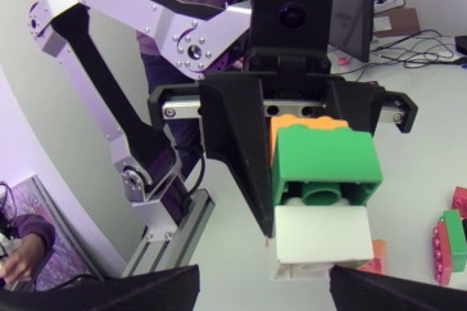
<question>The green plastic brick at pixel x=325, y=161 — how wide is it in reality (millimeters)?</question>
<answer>Around 32 mm across.</answer>
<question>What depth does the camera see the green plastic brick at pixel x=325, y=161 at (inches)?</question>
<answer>Estimated at 3.3 in.</answer>
